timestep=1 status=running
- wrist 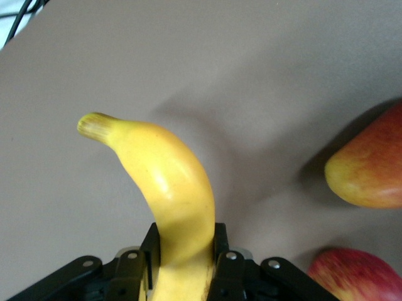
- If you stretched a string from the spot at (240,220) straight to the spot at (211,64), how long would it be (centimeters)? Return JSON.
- {"estimate_cm": 14.5}
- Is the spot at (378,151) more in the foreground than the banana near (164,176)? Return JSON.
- {"estimate": false}
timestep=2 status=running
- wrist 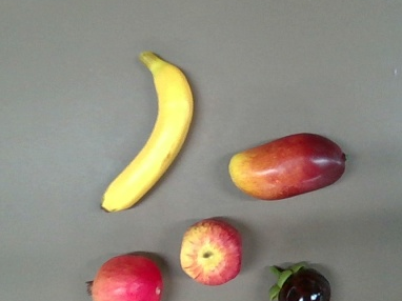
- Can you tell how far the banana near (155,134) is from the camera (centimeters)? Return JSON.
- {"estimate_cm": 45.8}
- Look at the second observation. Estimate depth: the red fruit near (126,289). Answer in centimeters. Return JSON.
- {"estimate_cm": 42.7}
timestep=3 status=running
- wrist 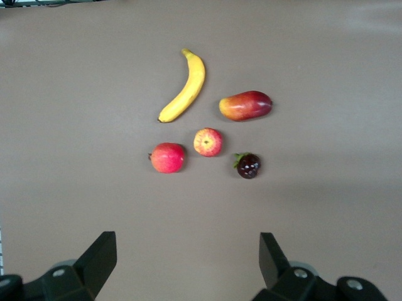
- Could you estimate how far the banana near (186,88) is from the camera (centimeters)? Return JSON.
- {"estimate_cm": 58.7}
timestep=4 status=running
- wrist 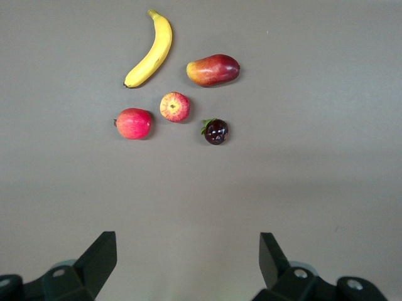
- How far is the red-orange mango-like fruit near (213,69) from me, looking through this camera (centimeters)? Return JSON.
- {"estimate_cm": 54.1}
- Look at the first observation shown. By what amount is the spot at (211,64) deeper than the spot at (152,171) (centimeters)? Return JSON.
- {"estimate_cm": 8.1}
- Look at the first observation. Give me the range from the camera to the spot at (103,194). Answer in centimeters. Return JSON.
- {"estimate_cm": 25.7}
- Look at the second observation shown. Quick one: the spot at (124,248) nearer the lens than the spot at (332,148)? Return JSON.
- {"estimate": false}
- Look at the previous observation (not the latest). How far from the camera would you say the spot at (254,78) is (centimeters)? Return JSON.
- {"estimate_cm": 59.7}
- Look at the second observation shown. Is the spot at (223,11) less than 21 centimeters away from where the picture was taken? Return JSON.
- {"estimate": false}
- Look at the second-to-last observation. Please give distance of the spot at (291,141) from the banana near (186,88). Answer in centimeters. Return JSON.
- {"estimate_cm": 28.9}
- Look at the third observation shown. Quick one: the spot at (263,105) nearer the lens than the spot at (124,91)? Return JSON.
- {"estimate": true}
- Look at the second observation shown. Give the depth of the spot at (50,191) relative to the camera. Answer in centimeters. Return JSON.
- {"estimate_cm": 50.9}
